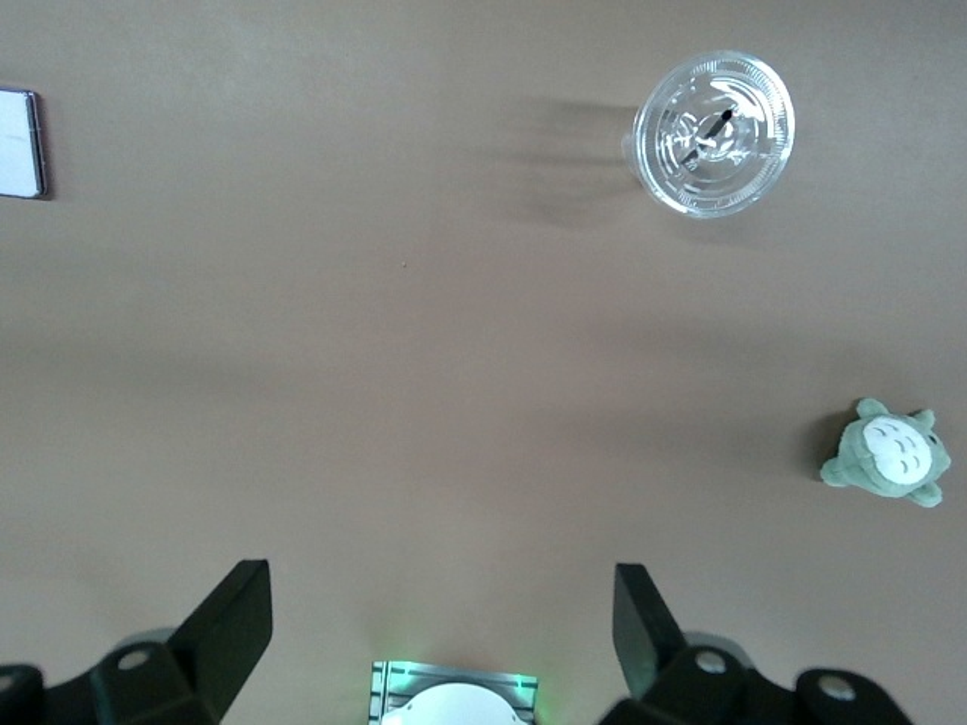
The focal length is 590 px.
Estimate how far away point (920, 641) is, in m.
0.661
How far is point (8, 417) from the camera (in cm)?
59.0
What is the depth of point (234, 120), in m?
0.498
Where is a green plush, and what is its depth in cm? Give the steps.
Location: (892, 456)
Endpoints: (879, 494), (897, 415)
Apparent size = √((897 - 879)² + (494 - 415)²) = 81 px
Real size ≈ 7.6 cm
Depth = focal length · real size / apparent size = 590 · 7.6 / 81 = 55.4 cm
